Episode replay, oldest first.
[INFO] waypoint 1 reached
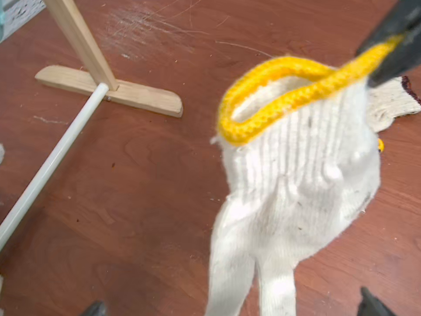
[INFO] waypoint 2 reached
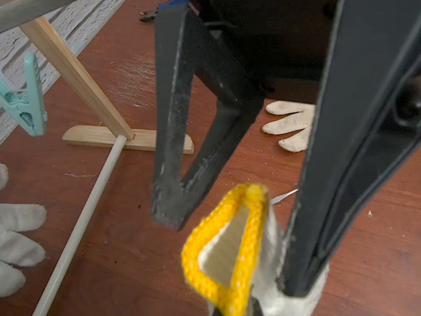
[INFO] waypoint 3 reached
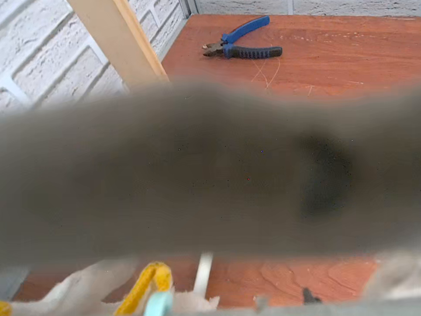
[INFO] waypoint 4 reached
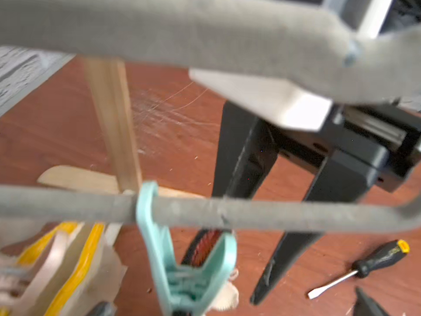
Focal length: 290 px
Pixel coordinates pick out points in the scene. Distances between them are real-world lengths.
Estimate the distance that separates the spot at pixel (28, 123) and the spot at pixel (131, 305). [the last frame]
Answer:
About 0.293 m.
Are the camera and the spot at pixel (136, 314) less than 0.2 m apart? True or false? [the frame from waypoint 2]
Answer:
False.
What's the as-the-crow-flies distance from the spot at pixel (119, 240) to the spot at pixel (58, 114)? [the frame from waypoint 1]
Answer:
About 0.202 m.
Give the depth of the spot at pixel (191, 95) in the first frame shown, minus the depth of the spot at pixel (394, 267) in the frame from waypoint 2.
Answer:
0.101 m.
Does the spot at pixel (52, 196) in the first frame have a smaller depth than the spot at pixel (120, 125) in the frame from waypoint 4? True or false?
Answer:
False.
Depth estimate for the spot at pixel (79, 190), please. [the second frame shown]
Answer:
About 0.466 m.
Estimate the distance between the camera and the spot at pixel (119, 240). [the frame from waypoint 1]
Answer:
About 0.336 m.
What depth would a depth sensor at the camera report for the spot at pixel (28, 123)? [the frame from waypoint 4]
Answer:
About 0.454 m.
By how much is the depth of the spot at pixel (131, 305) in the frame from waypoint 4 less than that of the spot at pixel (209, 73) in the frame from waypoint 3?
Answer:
0.218 m.
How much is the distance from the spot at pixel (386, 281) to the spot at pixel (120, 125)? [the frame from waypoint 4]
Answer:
About 0.373 m.
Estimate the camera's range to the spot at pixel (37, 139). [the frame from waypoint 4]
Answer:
About 0.440 m.
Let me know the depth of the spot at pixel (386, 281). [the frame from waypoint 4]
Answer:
About 0.373 m.
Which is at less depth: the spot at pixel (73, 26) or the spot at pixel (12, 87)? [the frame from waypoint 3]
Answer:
The spot at pixel (12, 87).
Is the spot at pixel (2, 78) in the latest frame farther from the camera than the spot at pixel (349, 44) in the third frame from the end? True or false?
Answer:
True.
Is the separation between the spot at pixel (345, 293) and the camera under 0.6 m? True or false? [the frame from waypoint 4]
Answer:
True.
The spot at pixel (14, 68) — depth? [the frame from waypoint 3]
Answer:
About 0.395 m.
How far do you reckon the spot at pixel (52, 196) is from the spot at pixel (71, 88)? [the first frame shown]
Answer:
About 0.154 m.
